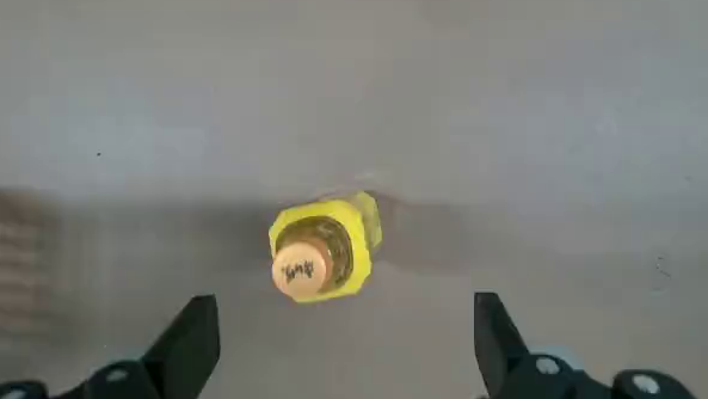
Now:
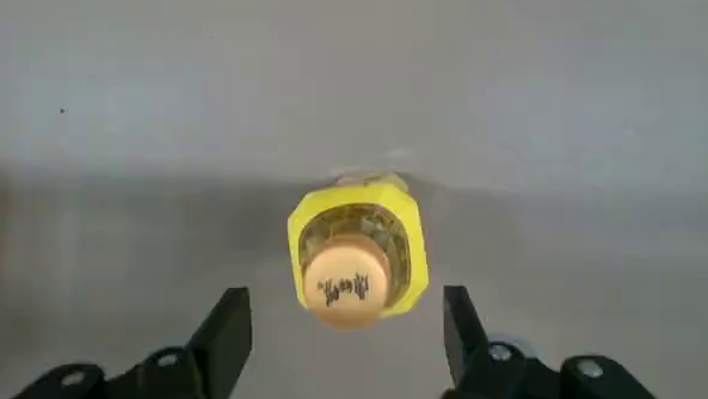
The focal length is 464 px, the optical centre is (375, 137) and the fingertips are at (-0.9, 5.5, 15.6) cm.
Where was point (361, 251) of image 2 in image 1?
[309, 247]
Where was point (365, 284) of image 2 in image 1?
[311, 268]
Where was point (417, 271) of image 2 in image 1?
[359, 261]
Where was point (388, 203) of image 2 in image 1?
[337, 215]
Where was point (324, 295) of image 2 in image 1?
[285, 275]
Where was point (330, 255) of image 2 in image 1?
[288, 250]
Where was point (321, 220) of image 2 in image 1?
[290, 229]
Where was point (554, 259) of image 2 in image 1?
[502, 255]
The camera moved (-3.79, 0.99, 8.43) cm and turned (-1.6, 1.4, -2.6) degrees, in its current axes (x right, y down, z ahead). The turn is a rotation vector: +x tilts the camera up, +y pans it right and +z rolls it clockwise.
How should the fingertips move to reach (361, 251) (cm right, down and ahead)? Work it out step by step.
Same point in image 1: (309, 247)
Lens distortion: small
Corrected for the turn = (309, 247) rotated by (1.6, -1.4, 2.6) degrees = (293, 230)
Disparity in x = 293 - 361 = -68 px
Pixels from centre = 293 - 375 = -82 px
Depth = (focal length · move right - pixels from centre · move ahead) / disparity = (464 · (-3.79) - (-82) · 8.43) / (-68) = (-1758.56 - (-691.26)) / (-68) = -1067.3 / (-68) = 15.7 cm
Right of the camera = (x - centre x) · depth / focal length = (361 - 375) · 15.7 / 464 = -0.5 cm
Down from the camera = (y - centre y) · depth / focal length = (251 - 137) · 15.7 / 464 = 3.9 cm
From the fingertips = (right, down, depth) - fingertips = (-0.5, 3.9, 15.7) - (-0.9, 5.5, 15.6) = (0.4, -1.6, 0.1) cm
Would the fingertips close on that exact spot? maybe
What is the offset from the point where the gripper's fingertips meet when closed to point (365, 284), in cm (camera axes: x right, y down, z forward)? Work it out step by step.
Same point in image 1: (311, 268)
Lens distortion: small
Corrected for the turn = (311, 268) rotated by (1.6, -1.4, 2.6) degrees = (294, 251)
Disparity in x = 294 - 365 = -71 px
Pixels from centre = 294 - 375 = -81 px
Depth = (focal length · move right - pixels from centre · move ahead) / disparity = (464 · (-3.79) - (-81) · 8.43) / (-71) = (-1758.56 - (-682.83)) / (-71) = -1075.73 / (-71) = 15.2 cm
Right of the camera = (x - centre x) · depth / focal length = (365 - 375) · 15.2 / 464 = -0.3 cm
Down from the camera = (y - centre y) · depth / focal length = (284 - 137) · 15.2 / 464 = 4.8 cm
From the fingertips = (right, down, depth) - fingertips = (-0.3, 4.8, 15.2) - (-0.9, 5.5, 15.6) = (0.6, -0.7, -0.4) cm
Would the fingertips close on that exact spot? yes
